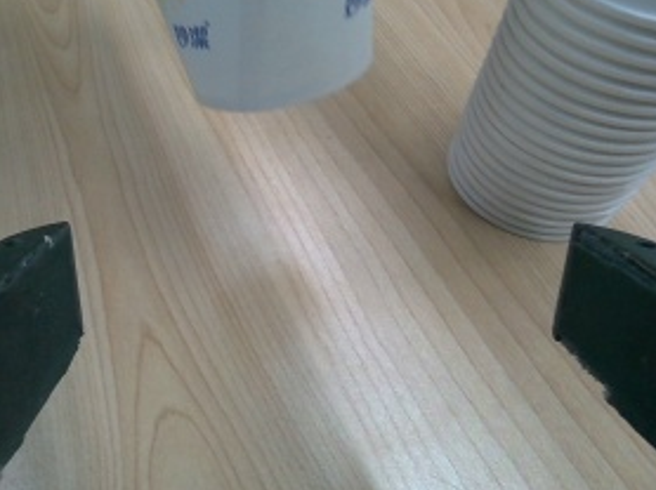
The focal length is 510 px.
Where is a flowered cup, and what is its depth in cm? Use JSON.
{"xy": [267, 10], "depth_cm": 11.7}
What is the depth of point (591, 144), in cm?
16.5
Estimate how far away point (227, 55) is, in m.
0.125
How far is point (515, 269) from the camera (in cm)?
20.0
